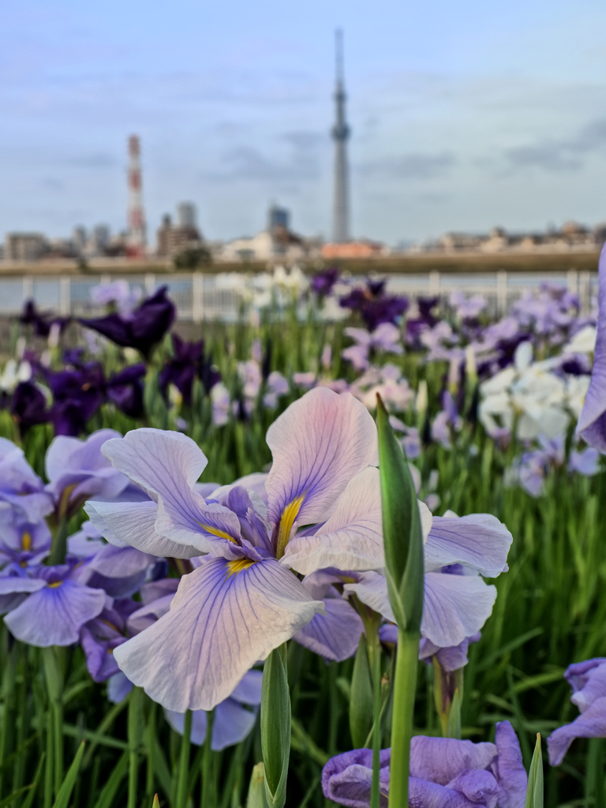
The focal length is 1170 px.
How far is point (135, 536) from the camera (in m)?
0.454
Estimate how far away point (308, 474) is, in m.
0.490
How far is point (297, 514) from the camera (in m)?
0.485
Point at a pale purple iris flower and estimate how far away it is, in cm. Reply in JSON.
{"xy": [243, 543], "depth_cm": 46.1}
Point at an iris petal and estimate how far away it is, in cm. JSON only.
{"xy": [215, 633], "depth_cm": 42.7}
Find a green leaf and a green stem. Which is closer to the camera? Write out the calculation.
Green leaf: at (401, 529), depth: about 37.7 cm
Green stem: at (55, 710), depth: about 63.8 cm
Depths: 37.7 < 63.8
Closer: green leaf
